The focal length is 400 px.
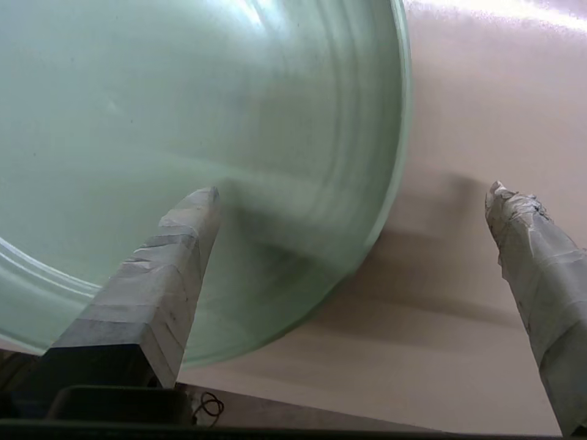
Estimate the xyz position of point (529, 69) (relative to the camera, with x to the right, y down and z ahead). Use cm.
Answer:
(7.8, -5.0, 12.4)

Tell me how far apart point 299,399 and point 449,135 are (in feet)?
0.466

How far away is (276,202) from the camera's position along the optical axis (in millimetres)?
151

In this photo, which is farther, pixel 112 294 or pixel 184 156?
pixel 184 156

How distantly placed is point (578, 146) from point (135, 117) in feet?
0.516

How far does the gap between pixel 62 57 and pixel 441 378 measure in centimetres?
20.1

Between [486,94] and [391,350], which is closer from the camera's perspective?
[486,94]

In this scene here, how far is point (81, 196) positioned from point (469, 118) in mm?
147

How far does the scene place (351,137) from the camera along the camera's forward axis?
0.442 ft

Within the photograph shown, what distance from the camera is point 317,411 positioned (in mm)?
196

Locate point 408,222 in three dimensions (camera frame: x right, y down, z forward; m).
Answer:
(0.045, 0.001, 0.151)

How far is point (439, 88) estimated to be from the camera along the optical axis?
0.424ft

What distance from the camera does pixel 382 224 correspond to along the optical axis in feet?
0.425

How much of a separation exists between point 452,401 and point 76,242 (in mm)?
185

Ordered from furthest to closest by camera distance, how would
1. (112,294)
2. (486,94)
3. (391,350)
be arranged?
(391,350), (486,94), (112,294)

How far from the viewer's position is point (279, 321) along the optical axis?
0.151m

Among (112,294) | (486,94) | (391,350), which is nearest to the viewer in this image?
(112,294)

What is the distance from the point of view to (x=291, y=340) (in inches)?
7.07

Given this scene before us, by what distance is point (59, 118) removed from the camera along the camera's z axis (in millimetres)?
145

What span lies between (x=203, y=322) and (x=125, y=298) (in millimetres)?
81

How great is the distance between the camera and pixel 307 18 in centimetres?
12.4

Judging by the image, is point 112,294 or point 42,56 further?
point 42,56

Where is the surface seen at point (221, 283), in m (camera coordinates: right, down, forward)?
(-0.029, 0.026, 0.164)
